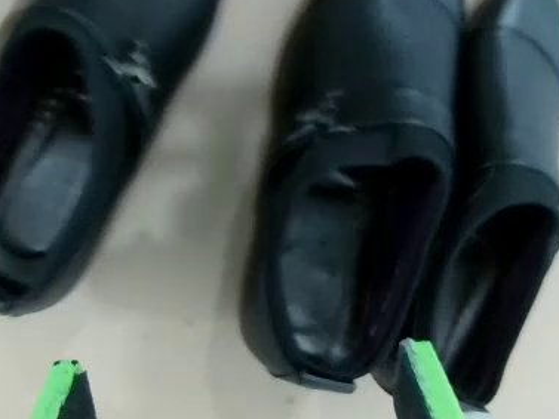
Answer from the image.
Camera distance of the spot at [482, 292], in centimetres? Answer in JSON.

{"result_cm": 27.3}

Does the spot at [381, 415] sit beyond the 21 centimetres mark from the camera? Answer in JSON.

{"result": true}

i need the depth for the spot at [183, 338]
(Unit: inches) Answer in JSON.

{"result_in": 12.0}

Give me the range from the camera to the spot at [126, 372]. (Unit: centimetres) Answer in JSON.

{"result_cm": 30.1}

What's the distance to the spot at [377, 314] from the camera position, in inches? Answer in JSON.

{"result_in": 9.4}

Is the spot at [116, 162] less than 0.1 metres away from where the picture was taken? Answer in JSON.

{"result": false}

